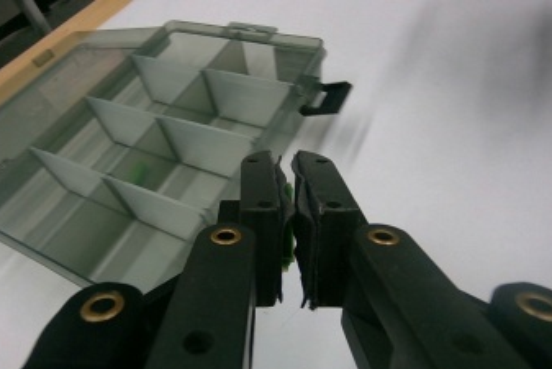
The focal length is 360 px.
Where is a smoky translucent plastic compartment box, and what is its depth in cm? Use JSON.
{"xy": [90, 174], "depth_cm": 19.4}
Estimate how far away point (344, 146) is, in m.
0.232
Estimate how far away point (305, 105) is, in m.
0.217
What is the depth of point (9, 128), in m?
0.288
